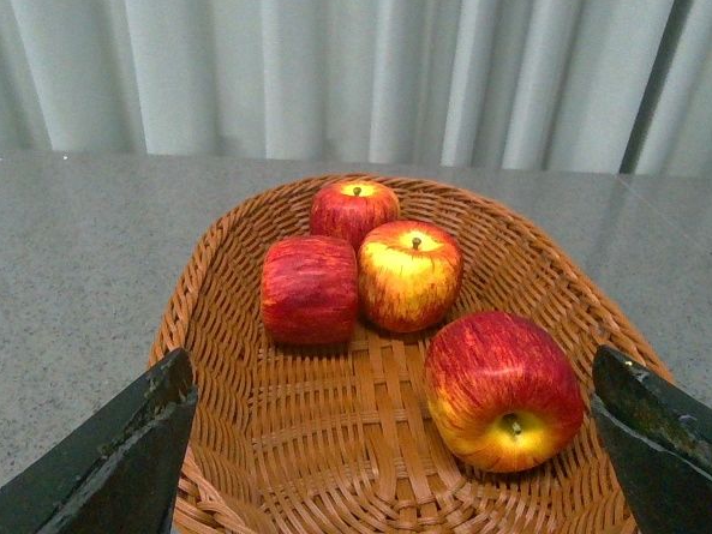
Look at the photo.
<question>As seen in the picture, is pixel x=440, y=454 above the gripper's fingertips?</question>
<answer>No.</answer>
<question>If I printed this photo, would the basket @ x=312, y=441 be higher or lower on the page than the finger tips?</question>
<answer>Lower.</answer>
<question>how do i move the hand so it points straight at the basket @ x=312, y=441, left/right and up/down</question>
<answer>Left 2.3 cm, down 13.7 cm.</answer>
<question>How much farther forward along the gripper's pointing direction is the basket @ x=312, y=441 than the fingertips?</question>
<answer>8.7 cm.</answer>
